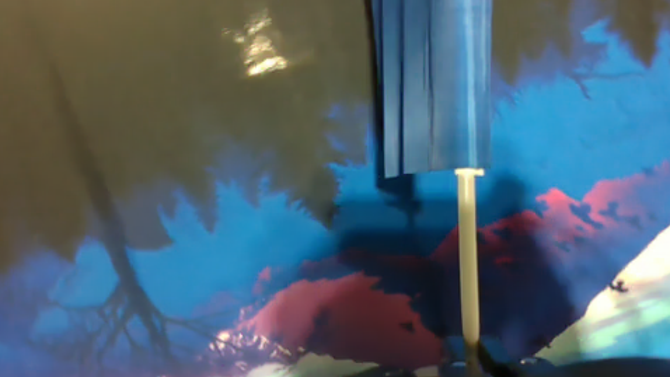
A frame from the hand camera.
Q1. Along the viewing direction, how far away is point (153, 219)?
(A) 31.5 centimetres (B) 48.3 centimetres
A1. (B)

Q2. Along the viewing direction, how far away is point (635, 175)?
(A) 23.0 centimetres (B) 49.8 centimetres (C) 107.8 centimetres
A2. (B)

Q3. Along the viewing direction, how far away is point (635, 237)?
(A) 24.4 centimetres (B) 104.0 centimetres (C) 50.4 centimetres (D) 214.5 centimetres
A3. (C)

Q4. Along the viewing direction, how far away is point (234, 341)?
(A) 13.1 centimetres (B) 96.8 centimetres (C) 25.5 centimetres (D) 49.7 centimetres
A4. (D)

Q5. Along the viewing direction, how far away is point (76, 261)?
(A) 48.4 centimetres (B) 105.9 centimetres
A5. (A)

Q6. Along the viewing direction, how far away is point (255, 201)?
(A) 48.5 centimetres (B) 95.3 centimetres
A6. (A)

